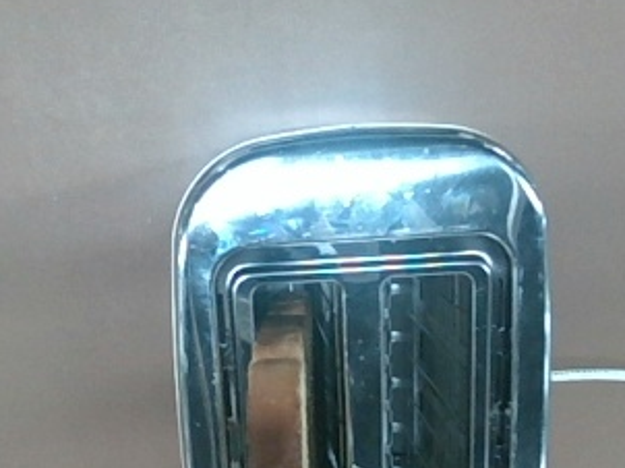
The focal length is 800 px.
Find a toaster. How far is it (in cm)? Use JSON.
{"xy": [363, 216], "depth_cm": 31.3}
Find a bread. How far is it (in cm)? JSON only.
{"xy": [284, 466], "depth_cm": 28.9}
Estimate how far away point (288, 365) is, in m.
0.299
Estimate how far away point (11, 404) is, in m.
0.527
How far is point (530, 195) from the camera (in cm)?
31.2
